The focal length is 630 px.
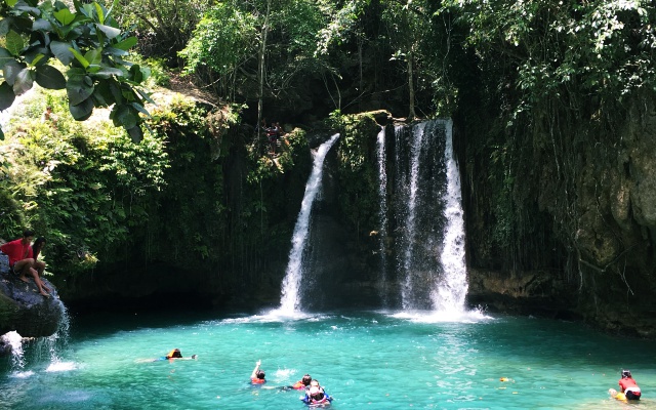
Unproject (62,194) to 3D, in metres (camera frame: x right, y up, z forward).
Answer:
(-6.51, 0.26, 15.43)

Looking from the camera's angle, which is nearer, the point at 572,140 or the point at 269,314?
the point at 572,140

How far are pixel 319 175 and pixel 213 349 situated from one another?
880 centimetres

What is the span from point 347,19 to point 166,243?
9536 mm

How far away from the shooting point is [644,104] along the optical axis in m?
12.8

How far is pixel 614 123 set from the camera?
13.6m

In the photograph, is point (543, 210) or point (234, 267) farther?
point (234, 267)

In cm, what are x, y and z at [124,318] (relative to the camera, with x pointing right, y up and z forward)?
(-628, -349, 1945)

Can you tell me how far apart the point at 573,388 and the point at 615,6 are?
23.3 ft

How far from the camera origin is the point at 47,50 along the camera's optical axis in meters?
3.65

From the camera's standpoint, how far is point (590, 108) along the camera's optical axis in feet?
47.1

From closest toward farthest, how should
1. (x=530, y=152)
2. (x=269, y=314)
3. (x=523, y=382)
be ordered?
(x=523, y=382) < (x=530, y=152) < (x=269, y=314)

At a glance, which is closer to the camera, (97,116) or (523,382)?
(523,382)

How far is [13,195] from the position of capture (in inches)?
543

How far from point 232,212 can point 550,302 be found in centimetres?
1031

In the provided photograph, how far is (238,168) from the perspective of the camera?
69.1 ft

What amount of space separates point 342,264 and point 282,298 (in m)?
2.36

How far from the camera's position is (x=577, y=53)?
13.1 metres

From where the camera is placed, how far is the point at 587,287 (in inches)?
648

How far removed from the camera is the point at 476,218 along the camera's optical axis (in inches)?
768

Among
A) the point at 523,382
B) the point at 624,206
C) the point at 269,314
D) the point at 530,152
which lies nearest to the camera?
the point at 523,382

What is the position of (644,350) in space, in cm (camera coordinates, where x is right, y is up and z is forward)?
(695, -319, 1385)

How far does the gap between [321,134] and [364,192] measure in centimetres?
276
